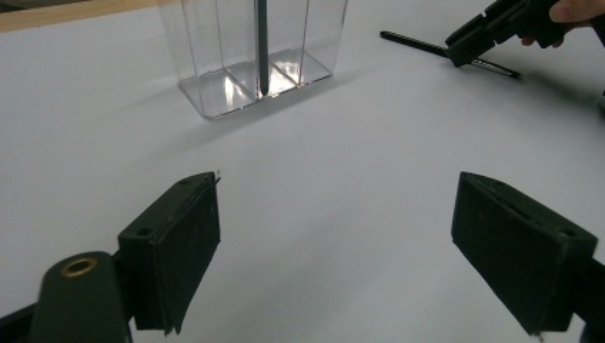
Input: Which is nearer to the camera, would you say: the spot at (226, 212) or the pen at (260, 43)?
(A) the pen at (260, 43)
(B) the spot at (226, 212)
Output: B
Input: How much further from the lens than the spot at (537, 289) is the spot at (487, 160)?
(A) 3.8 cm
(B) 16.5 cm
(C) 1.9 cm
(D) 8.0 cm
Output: B
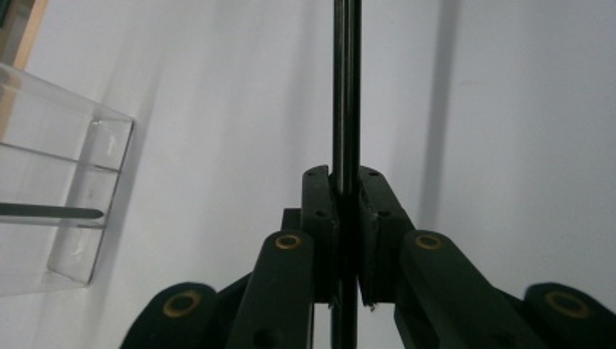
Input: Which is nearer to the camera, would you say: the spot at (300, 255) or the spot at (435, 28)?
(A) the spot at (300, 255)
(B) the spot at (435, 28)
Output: A
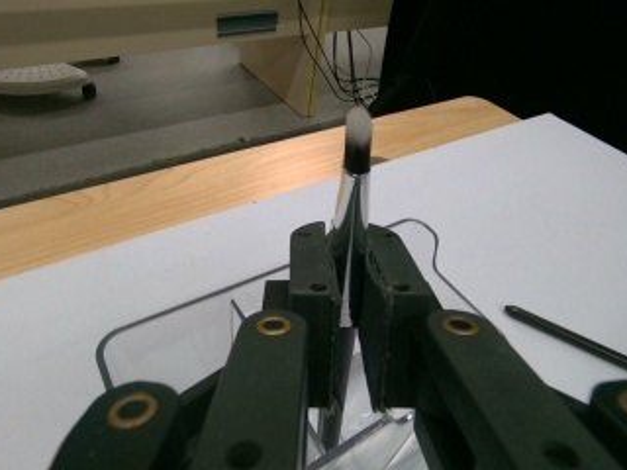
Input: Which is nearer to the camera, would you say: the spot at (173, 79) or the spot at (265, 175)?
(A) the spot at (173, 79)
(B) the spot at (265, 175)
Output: B
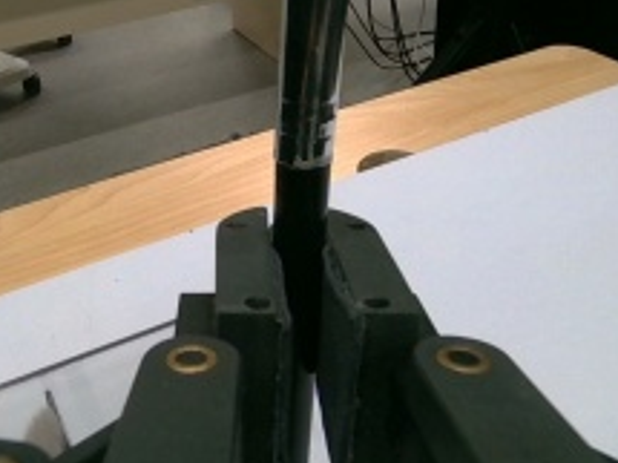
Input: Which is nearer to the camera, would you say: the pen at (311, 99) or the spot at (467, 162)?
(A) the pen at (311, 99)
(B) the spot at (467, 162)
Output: A
